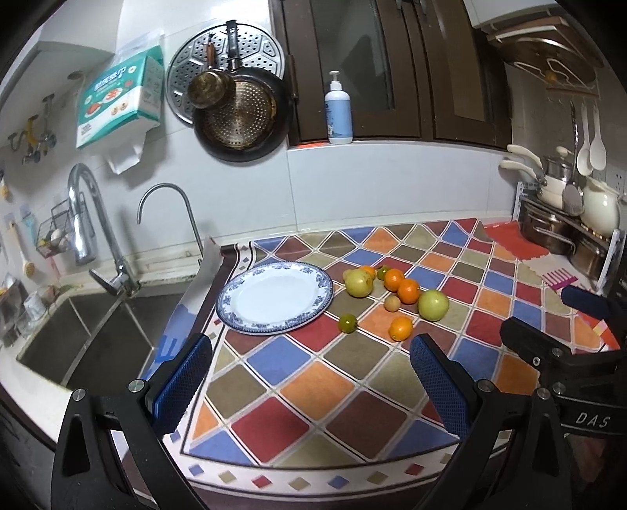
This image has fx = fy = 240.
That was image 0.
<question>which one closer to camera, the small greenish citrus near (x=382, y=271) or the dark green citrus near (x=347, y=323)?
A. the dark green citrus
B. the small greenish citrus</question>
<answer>A. the dark green citrus</answer>
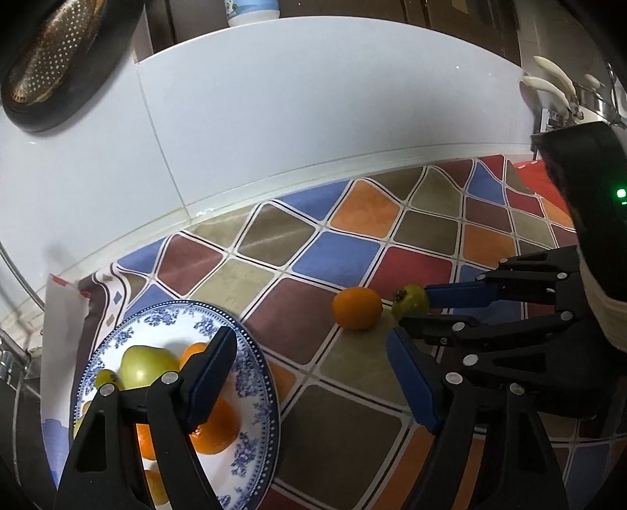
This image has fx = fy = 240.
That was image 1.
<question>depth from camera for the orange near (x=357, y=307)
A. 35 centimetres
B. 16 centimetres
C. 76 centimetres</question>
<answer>B. 16 centimetres</answer>
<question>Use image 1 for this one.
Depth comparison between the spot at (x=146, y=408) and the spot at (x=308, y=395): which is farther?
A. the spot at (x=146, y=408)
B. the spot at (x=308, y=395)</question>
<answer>B. the spot at (x=308, y=395)</answer>
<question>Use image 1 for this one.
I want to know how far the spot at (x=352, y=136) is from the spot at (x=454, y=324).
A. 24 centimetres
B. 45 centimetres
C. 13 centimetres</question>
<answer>A. 24 centimetres</answer>
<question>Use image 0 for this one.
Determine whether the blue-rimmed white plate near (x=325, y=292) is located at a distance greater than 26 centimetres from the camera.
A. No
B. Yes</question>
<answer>B. Yes</answer>
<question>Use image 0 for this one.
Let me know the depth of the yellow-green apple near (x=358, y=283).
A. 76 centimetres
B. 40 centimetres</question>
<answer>B. 40 centimetres</answer>
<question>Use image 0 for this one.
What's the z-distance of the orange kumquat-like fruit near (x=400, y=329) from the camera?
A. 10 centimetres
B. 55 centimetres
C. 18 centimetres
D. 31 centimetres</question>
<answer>D. 31 centimetres</answer>
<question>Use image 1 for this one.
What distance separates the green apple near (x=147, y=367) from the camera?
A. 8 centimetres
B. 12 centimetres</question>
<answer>B. 12 centimetres</answer>
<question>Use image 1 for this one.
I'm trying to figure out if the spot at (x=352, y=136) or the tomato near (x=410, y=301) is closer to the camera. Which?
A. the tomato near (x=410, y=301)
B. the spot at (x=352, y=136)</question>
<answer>A. the tomato near (x=410, y=301)</answer>
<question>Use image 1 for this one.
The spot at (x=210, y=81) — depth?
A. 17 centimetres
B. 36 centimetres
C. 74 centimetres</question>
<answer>A. 17 centimetres</answer>
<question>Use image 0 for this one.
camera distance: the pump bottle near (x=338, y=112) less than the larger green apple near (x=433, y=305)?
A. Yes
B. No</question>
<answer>B. No</answer>
